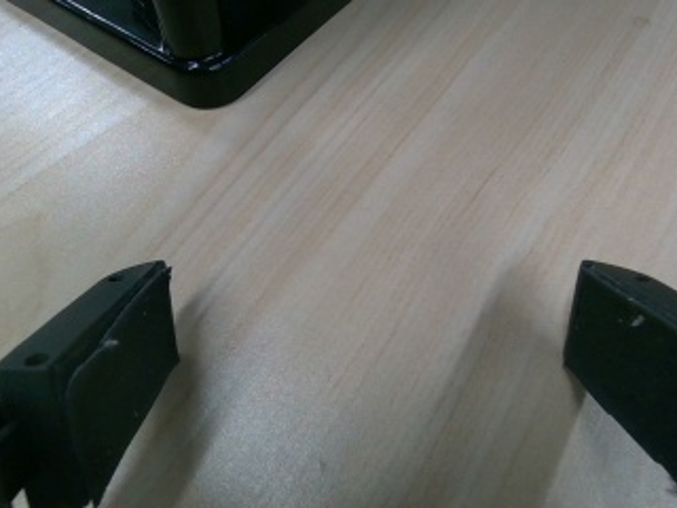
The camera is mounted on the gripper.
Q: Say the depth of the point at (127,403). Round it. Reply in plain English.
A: The estimated depth of the point at (127,403) from the camera is 3 inches.
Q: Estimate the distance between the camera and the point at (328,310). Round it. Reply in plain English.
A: The camera is separated from the point at (328,310) by 4 inches.
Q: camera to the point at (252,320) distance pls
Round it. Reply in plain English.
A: Measured from the camera, the point at (252,320) is 4 inches away.
